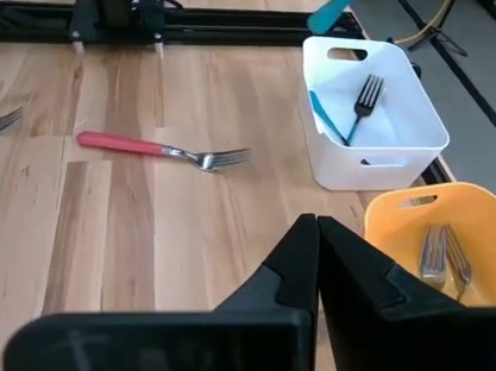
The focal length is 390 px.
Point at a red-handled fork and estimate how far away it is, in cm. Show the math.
Location: (207, 161)
Edge pixels: (79, 143), (241, 161)
Span in pixels = √((241 - 79)² + (161 - 143)²) = 163 px
Real span ≈ 17.9 cm
Distance = focal length · real span / span in pixels = 390 · 17.9 / 163 = 42.8 cm
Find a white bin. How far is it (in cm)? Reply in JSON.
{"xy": [339, 75], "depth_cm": 53.6}
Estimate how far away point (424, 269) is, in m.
0.39
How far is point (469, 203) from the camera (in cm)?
37.9
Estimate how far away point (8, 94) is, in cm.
45.7
